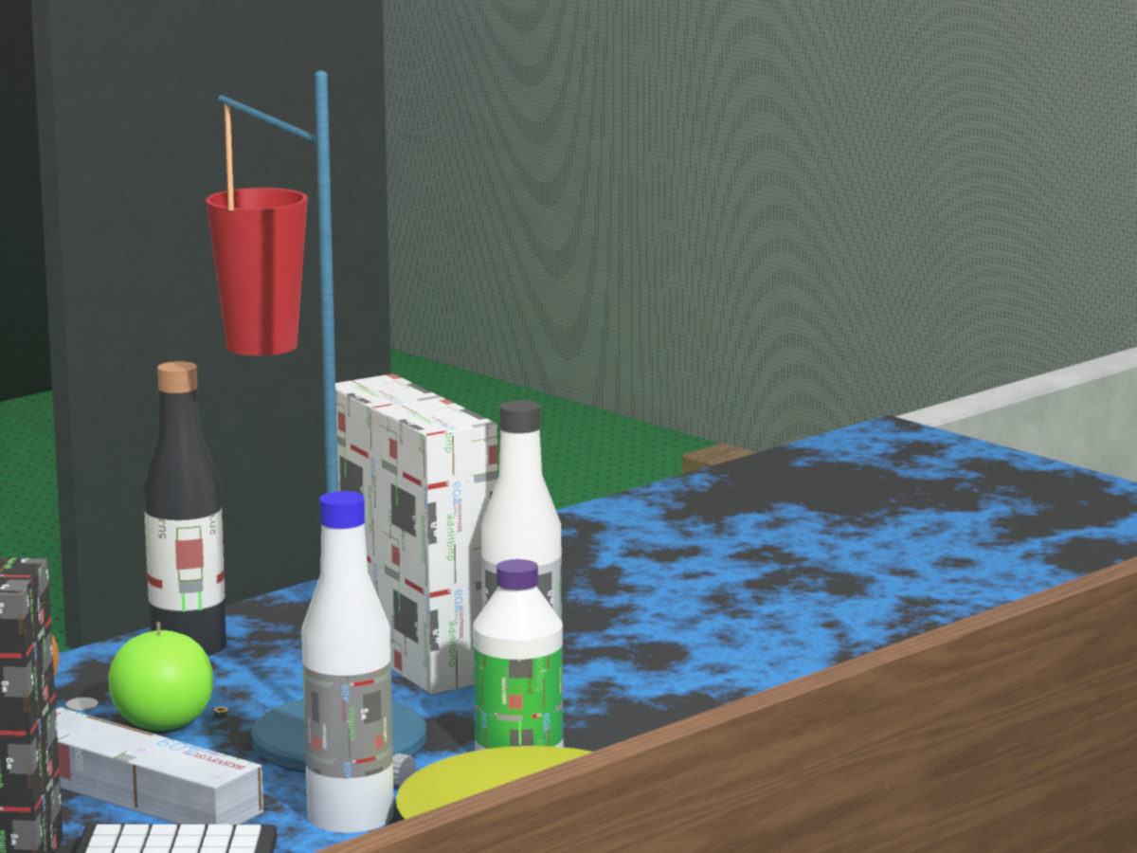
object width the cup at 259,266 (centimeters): 6
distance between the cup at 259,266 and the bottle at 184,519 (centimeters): 24
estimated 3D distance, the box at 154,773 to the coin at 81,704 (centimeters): 23
